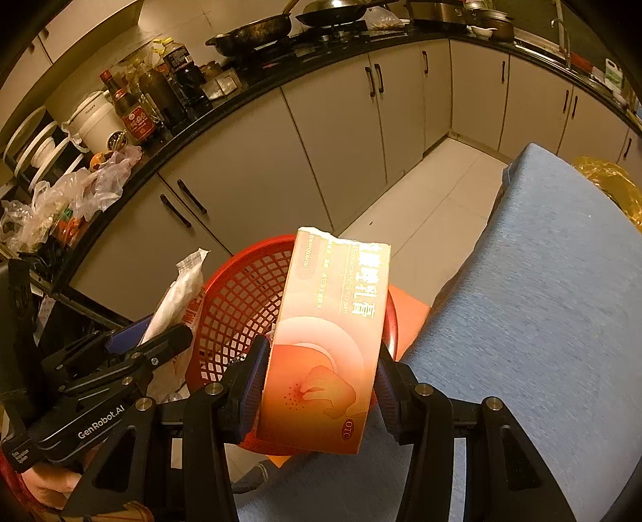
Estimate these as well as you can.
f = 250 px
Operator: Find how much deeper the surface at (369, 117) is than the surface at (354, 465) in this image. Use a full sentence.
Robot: The surface at (369, 117) is more remote from the camera than the surface at (354, 465) by 65.0 cm.
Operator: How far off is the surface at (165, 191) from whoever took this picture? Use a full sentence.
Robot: In this image, the depth of the surface at (165, 191) is roughly 49.9 cm.
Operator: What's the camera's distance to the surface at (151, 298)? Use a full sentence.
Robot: The distance from the camera to the surface at (151, 298) is 63.3 cm.
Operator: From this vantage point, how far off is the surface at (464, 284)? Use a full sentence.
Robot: The surface at (464, 284) is at a depth of 18.4 cm.
